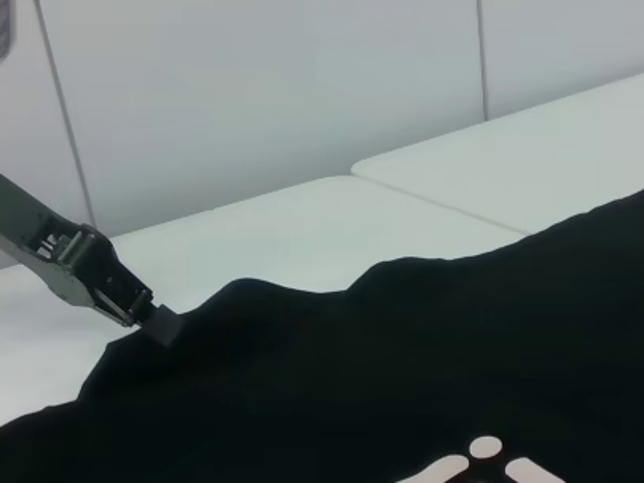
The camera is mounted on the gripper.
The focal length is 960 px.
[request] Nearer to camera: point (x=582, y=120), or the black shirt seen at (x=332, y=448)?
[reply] the black shirt seen at (x=332, y=448)
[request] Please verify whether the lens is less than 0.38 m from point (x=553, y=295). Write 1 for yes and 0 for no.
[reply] 0
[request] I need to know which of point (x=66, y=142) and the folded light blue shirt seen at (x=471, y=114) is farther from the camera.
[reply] no folded light blue shirt in this image
